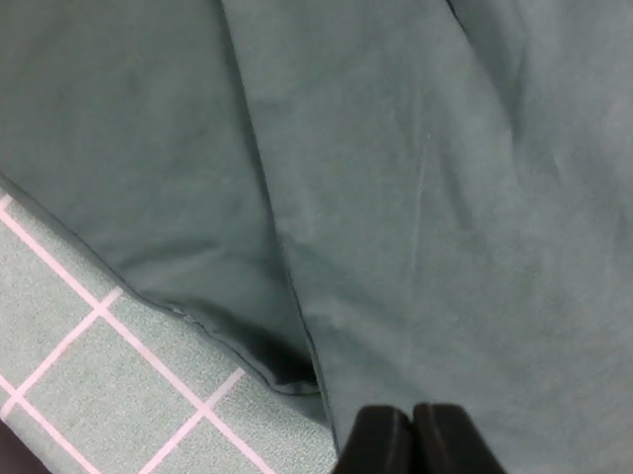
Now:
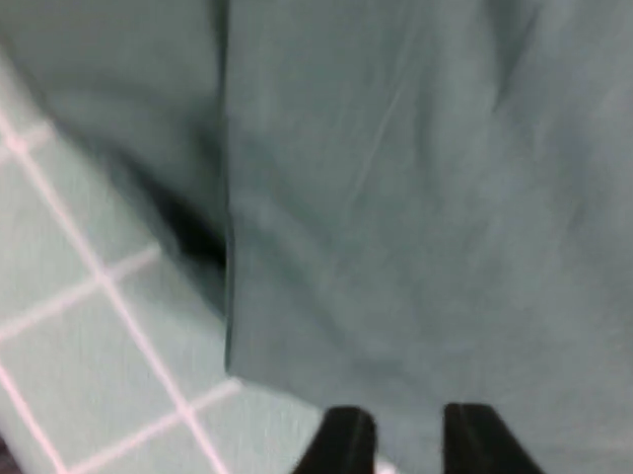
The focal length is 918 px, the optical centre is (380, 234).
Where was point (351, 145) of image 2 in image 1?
[392, 224]
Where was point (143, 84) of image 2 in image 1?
[194, 225]
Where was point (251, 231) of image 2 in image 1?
[327, 332]
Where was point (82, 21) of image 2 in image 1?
[126, 186]
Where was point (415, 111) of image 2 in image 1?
[441, 176]
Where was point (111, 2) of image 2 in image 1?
[146, 162]
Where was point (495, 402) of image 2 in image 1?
[596, 422]
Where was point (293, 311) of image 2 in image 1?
[383, 391]
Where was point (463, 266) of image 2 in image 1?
[527, 305]
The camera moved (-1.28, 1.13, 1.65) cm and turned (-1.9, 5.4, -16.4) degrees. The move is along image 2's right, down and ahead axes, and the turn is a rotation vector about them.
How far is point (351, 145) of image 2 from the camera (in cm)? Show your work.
Same point in image 1: (392, 224)
Lens distortion: small
With the camera's turn undone = (392, 224) rotated by (1.9, -5.4, 16.4) degrees = (313, 185)
Parallax in y = 185 - 145 = 40 px
Pixels from centre = 185 - 234 = -49 px
Depth = (focal length * move down - pixels from centre * move ahead) / parallax = (918 * 1.13 - (-49) * 1.65) / 40 = (1037.34 - (-80.85)) / 40 = 1118.19 / 40 = 28.0 cm
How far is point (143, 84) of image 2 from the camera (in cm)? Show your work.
Same point in image 1: (194, 225)
Lens distortion: small
With the camera's turn undone = (194, 225) rotated by (1.9, -5.4, 16.4) degrees = (118, 128)
Parallax in y = 128 - 84 = 44 px
Pixels from centre = 128 - 234 = -106 px
Depth = (focal length * move down - pixels from centre * move ahead) / parallax = (918 * 1.13 - (-106) * 1.65) / 44 = (1037.34 - (-174.9)) / 44 = 1212.24 / 44 = 27.6 cm
